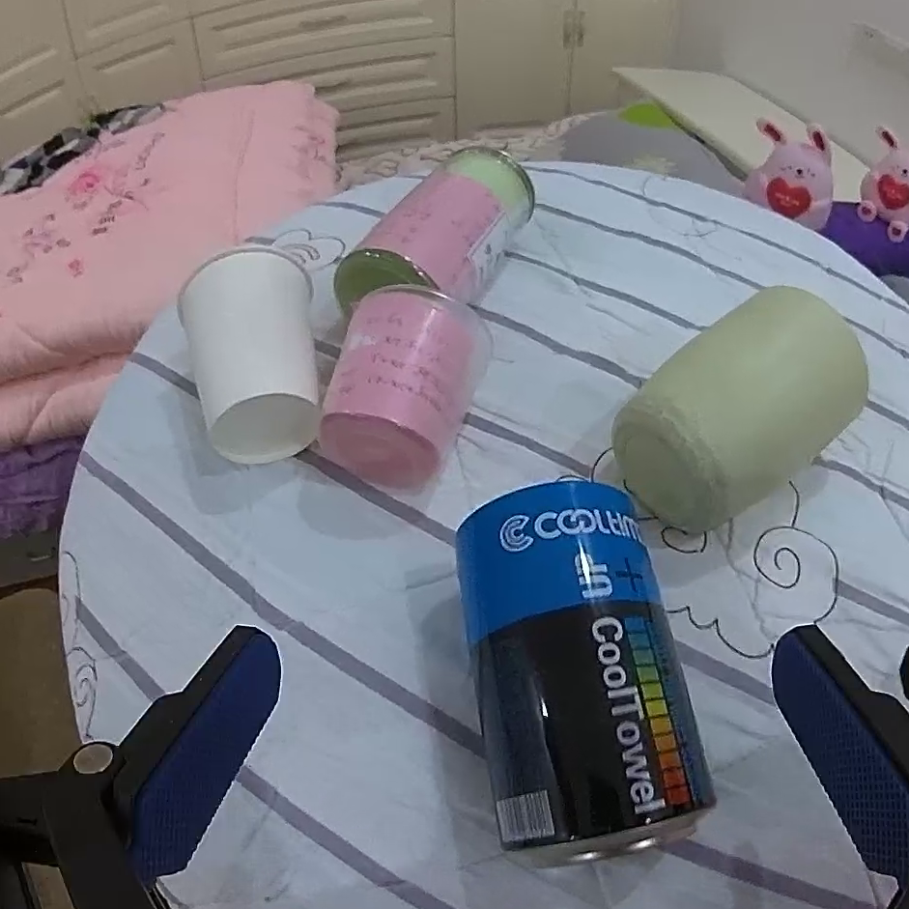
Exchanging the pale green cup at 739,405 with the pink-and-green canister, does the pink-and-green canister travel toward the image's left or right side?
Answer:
right
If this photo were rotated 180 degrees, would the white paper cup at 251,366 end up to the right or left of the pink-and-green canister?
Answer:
right
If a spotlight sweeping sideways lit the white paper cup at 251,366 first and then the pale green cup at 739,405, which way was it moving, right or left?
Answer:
right
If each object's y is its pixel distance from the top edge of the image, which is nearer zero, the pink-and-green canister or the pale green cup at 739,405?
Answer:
the pink-and-green canister
